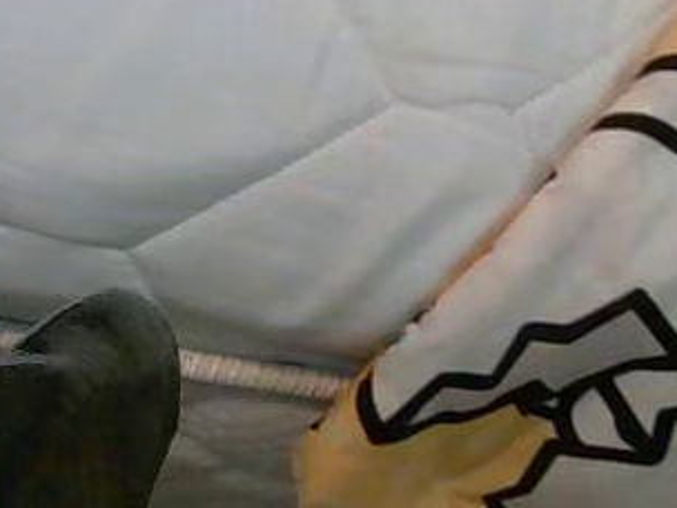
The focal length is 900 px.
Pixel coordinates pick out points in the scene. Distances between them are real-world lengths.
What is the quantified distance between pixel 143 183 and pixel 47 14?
0.177 ft

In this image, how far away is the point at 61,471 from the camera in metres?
0.070

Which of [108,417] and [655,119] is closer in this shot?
[108,417]

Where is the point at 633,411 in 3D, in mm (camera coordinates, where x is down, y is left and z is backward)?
(51, -95, -288)

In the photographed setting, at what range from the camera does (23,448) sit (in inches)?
2.68

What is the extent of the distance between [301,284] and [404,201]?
0.040 metres

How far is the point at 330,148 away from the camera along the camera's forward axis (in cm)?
26.6

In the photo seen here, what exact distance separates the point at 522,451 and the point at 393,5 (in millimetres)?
153

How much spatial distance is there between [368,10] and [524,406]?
134mm

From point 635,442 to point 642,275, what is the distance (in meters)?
0.063

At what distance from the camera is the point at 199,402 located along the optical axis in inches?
12.87

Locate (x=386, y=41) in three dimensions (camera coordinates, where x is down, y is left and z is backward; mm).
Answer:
(-63, -14, -269)

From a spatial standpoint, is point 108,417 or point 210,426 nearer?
point 108,417

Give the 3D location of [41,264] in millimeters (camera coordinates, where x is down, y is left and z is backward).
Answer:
(3, 89, -277)

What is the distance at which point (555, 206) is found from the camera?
26.6 cm

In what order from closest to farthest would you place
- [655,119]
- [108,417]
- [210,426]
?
[108,417], [655,119], [210,426]

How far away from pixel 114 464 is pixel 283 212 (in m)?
0.189

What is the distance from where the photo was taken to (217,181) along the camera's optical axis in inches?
10.45

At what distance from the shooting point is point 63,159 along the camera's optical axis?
26.1 cm

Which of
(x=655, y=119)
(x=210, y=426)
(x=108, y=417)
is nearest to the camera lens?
(x=108, y=417)

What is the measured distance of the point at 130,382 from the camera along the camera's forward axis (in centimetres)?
8.7

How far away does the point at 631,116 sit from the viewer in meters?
0.266

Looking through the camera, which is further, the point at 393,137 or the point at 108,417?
the point at 393,137
